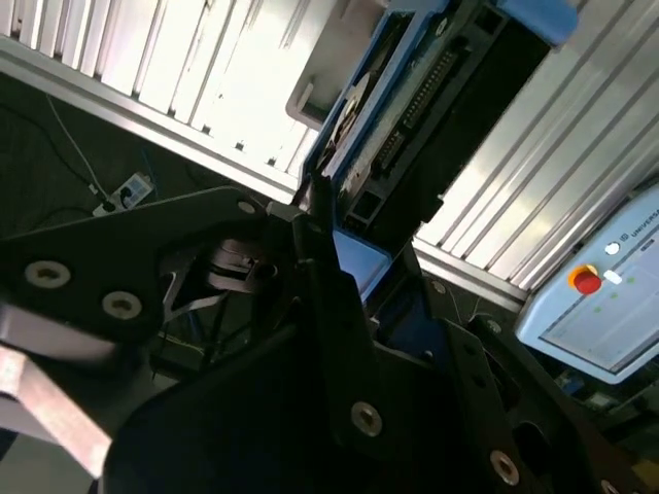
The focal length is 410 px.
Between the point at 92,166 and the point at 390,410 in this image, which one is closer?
the point at 390,410

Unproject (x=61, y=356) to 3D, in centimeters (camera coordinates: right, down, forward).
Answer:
(-4.0, 1.7, 6.1)

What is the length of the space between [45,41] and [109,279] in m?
0.467

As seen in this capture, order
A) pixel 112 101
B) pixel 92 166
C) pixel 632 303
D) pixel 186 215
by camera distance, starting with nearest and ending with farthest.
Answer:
pixel 186 215 < pixel 112 101 < pixel 632 303 < pixel 92 166

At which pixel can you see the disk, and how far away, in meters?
(412, 103), 0.105 meters

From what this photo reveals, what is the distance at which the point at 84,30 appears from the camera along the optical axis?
0.401 metres

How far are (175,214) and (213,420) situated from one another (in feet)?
0.159

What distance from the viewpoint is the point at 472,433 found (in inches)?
2.82

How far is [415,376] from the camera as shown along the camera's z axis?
88mm

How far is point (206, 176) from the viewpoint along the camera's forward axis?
1.363 meters

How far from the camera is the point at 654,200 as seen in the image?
0.470 meters

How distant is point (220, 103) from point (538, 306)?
0.476 metres

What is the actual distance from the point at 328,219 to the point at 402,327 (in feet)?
0.127

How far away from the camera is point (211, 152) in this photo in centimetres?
46.8

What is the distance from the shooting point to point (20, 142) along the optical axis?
4.236 feet

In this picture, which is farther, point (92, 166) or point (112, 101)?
point (92, 166)

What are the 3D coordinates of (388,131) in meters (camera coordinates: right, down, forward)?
(0.017, -0.031, 0.110)

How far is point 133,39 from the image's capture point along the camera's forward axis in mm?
405
